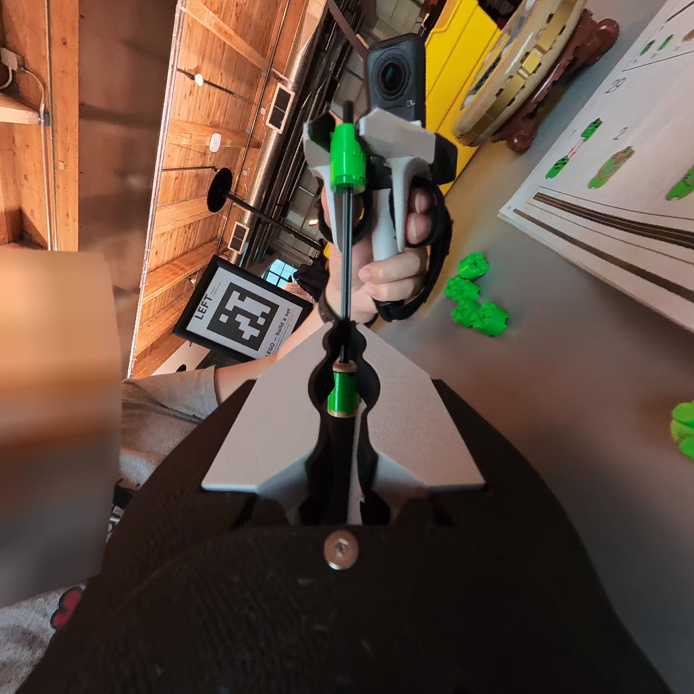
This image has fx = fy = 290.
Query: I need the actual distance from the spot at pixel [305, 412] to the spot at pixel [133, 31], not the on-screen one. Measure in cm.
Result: Estimated: 327.1 cm.
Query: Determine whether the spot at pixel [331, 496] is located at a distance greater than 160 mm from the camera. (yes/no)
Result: yes
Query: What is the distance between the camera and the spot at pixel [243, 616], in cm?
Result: Close to 4.3 cm.
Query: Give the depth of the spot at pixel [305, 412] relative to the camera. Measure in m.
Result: 0.083 m.
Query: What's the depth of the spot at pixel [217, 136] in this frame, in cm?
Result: I'd say 444.2 cm.
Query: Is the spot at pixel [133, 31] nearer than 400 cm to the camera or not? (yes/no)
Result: yes
